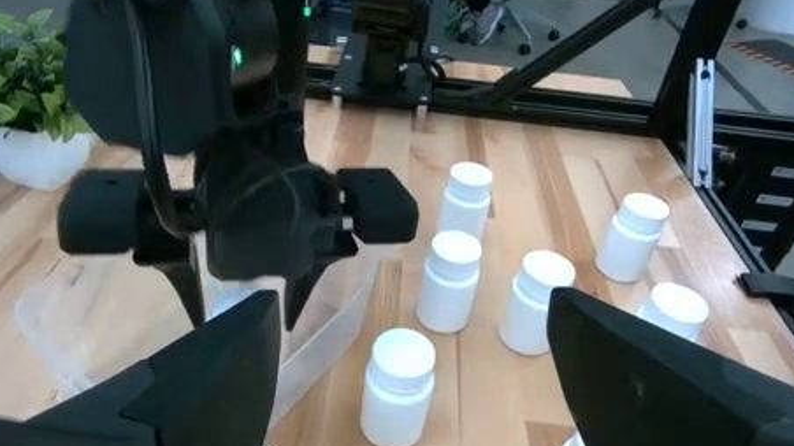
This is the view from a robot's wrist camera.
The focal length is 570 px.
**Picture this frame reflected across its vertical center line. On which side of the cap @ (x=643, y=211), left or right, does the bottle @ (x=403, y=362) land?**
Right.

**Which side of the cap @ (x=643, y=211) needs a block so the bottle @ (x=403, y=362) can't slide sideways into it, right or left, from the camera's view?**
Left.

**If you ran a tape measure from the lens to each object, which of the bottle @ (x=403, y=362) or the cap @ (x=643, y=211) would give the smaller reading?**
The bottle.

